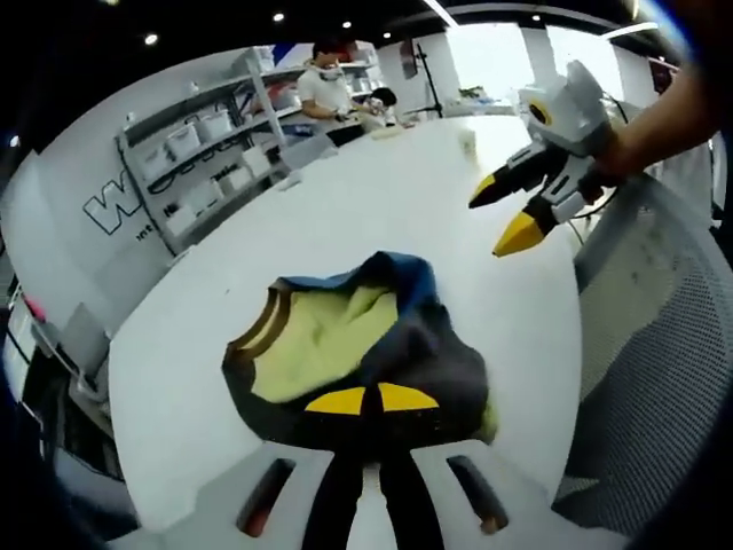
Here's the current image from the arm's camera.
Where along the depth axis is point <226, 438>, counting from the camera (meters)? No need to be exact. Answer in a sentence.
The range from the camera to point <226, 438> is 0.21 meters.
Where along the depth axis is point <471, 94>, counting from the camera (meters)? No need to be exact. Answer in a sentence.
The range from the camera to point <471, 94> is 2.77 meters.
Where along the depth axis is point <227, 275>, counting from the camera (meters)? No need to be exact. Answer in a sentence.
The range from the camera to point <227, 275> is 0.52 meters.
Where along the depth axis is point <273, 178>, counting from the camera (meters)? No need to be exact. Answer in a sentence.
The range from the camera to point <273, 178> is 2.68 meters.
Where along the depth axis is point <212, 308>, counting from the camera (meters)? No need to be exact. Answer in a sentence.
The range from the camera to point <212, 308> is 0.43 meters.
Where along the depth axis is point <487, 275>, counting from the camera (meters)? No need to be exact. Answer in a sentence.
The range from the camera to point <487, 275> is 0.30 meters.
